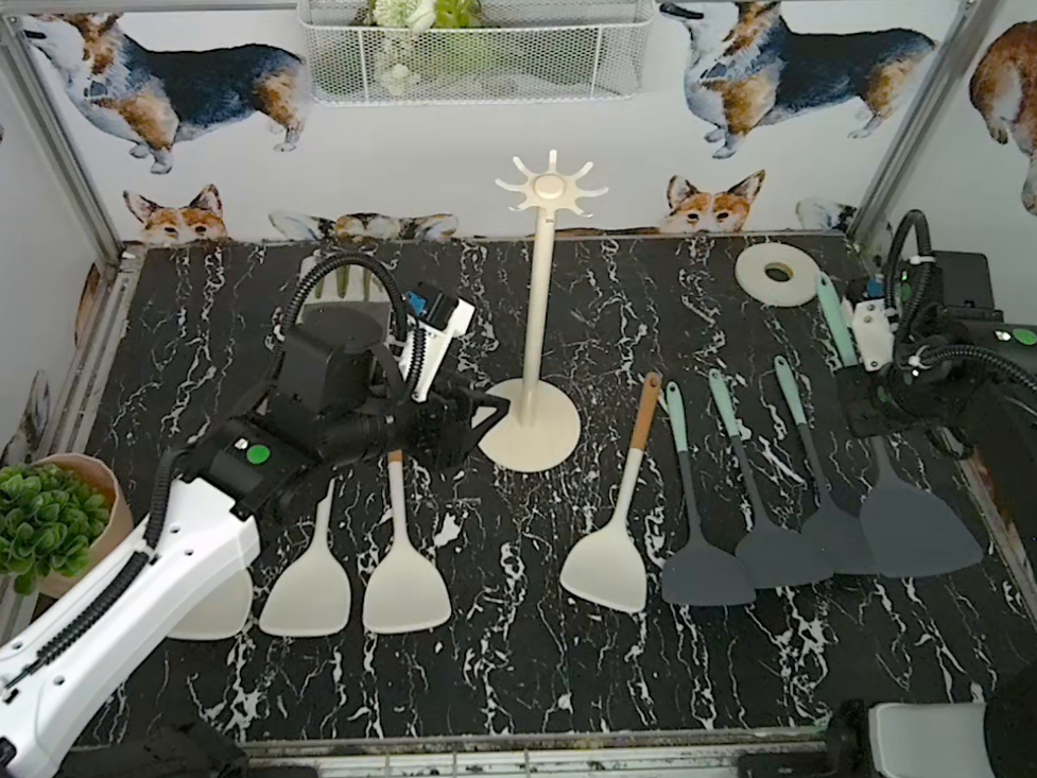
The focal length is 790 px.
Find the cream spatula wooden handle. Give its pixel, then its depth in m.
(313, 594), 0.870 m
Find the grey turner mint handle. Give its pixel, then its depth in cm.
(764, 553), 92.2 cm
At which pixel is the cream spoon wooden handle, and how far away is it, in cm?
(223, 612), 84.5 cm
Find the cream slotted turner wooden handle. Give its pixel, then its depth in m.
(609, 568), 0.889 m
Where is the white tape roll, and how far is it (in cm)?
(772, 273), 119.0 cm
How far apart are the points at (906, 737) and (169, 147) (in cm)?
108.2
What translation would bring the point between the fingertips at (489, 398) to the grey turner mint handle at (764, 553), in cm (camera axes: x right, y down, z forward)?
32.7, 20.0, 18.4
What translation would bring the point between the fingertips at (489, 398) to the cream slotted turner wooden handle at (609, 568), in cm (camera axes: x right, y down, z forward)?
14.1, 20.7, 15.1
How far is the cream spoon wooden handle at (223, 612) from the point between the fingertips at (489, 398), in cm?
38.4
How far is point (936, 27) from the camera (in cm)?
101.4
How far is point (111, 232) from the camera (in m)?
1.233
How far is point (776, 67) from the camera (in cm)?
106.2
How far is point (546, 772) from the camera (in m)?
0.783
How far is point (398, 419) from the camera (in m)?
0.635
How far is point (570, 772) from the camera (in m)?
0.784
